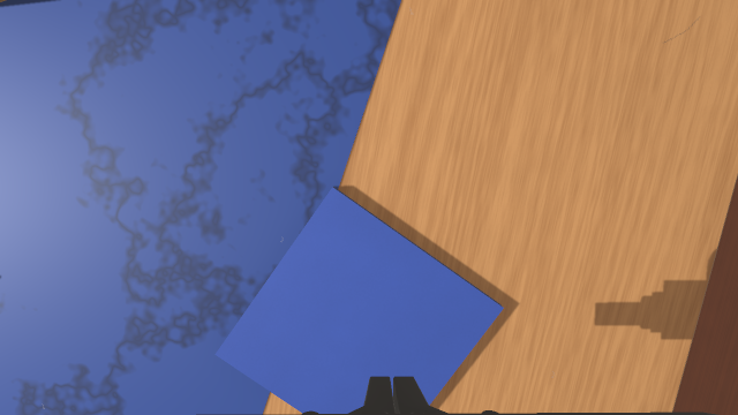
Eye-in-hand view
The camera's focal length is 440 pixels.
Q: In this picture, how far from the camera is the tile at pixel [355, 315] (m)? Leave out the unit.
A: 0.184
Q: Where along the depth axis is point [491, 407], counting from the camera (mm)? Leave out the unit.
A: 194
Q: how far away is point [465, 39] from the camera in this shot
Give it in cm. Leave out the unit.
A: 17.9
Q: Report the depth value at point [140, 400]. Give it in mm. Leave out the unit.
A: 195
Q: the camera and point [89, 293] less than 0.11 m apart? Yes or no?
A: no
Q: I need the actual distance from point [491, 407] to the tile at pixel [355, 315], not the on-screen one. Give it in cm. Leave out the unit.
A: 7.5
